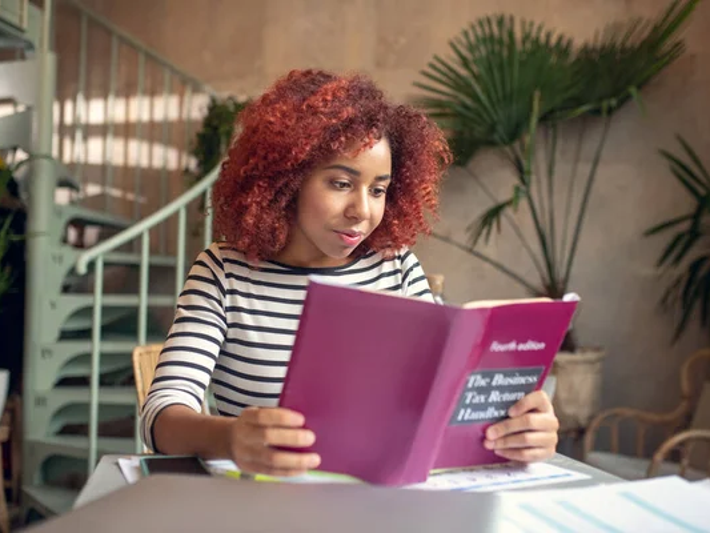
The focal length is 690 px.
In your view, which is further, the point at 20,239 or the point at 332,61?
the point at 332,61

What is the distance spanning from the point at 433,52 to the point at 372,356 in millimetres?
3422

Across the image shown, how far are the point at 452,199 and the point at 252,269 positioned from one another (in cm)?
262

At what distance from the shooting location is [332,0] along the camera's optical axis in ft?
13.5

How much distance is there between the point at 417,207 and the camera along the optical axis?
1.37 metres

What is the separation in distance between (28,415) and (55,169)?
1.14 metres

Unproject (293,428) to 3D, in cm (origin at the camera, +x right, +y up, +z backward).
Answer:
(-6, -17, -72)

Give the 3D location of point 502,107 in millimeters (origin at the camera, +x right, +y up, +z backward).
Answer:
(646, 695, -3014)

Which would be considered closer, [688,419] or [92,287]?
[688,419]

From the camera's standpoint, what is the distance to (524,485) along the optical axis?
82cm

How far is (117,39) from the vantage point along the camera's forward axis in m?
4.52

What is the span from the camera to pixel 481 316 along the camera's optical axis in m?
0.70

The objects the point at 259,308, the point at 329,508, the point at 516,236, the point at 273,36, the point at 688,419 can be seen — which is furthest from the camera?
the point at 273,36

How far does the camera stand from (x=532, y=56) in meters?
2.93

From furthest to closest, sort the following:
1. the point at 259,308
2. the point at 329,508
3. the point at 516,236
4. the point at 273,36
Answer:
the point at 273,36 → the point at 516,236 → the point at 259,308 → the point at 329,508

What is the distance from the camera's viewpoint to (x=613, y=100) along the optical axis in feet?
9.71

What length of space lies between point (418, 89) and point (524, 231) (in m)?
0.98

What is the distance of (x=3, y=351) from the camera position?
351 centimetres

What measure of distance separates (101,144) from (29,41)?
1373mm

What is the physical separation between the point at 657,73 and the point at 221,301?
9.13ft

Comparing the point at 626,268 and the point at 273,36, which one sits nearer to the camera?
the point at 626,268

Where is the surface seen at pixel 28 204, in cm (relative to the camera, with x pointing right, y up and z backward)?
(-148, 28, -318)

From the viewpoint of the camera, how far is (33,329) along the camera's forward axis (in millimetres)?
3111
